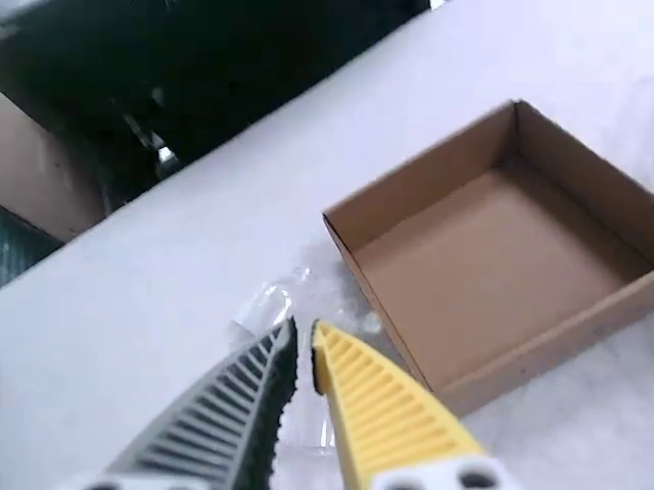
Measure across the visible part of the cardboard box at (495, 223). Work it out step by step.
Real span ≈ 15.9 cm
Opposite edges: (446, 140), (573, 354)
Apparent span = √((573 − 446)² + (354 − 140)²) = 249 px
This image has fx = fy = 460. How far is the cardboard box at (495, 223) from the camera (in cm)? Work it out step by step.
Depth = focal length × real span / apparent span = 460 × 15.9 / 249 = 29.4 cm
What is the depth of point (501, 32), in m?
0.451
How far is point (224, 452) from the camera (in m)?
0.084
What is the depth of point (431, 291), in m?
0.318
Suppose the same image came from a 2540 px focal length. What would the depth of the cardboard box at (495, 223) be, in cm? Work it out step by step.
Depth = focal length × real span / apparent span = 2540 × 15.9 / 249 = 162.2 cm
